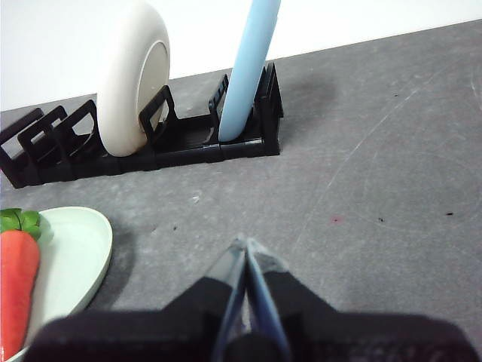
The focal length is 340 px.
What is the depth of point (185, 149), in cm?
43.7
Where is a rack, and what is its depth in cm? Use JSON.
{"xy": [54, 154], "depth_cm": 50.3}
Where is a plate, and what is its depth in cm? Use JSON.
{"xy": [246, 72], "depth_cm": 33.4}
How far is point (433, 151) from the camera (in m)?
0.34
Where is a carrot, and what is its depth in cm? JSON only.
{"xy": [20, 253], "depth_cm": 31.6}
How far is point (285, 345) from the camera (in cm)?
7.1
